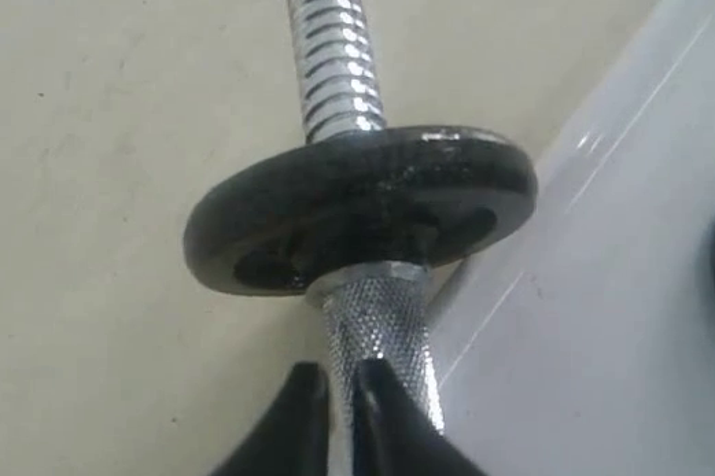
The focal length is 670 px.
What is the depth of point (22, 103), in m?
0.287
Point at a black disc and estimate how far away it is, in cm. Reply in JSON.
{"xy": [420, 194], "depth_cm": 13.4}
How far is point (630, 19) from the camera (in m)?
0.241
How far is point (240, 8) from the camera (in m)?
0.284
